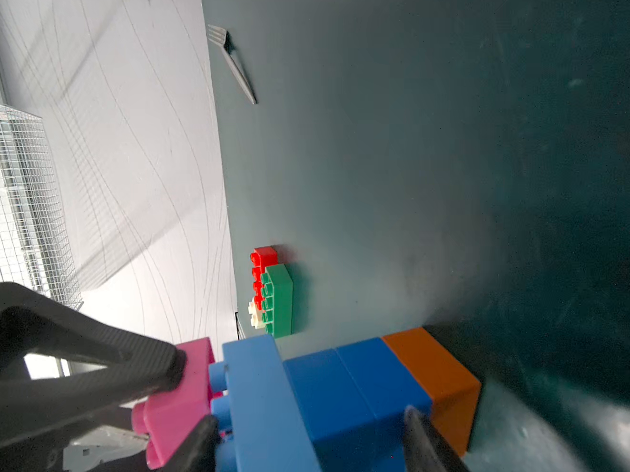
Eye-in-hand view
How far are you from the orange brick? Measure from the fingertips. Roughly is fine. Write numbers in words.

two inches

